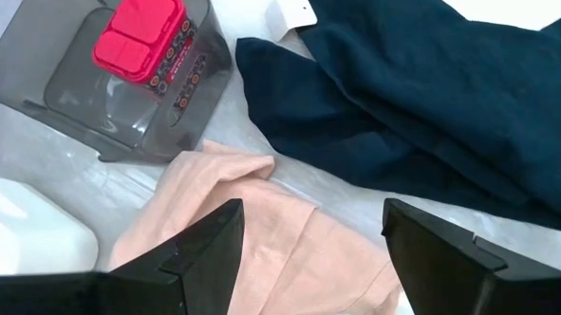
[INFO] depth to the pink cloth near x=254, y=225: 0.23 m.
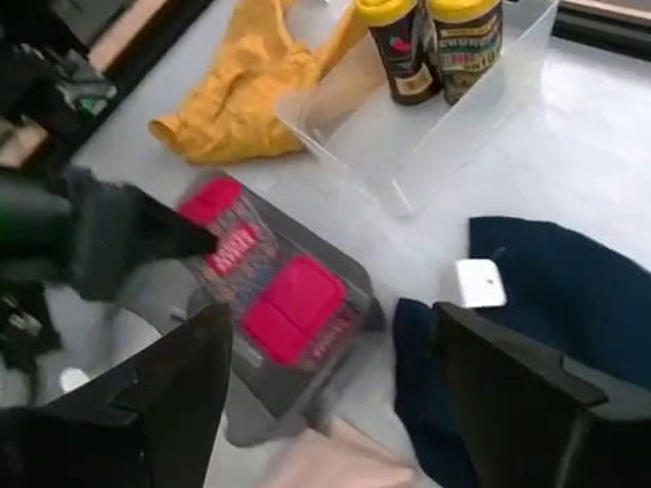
[INFO] depth to the spot at x=410, y=315: 0.33 m.
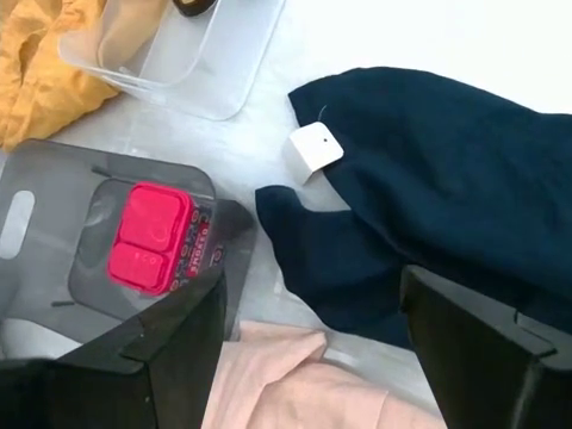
[INFO] depth to the spot at x=310, y=272: 0.27 m.
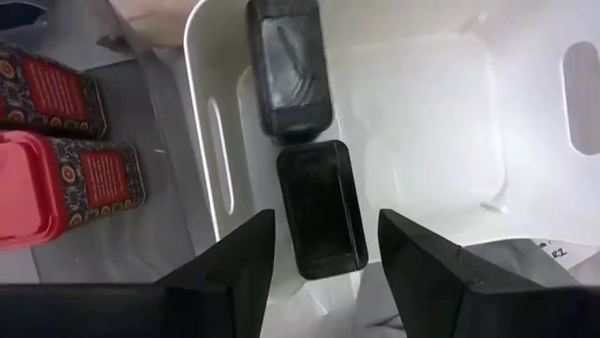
[INFO] depth to the white bin near x=441, y=122: 0.21 m.
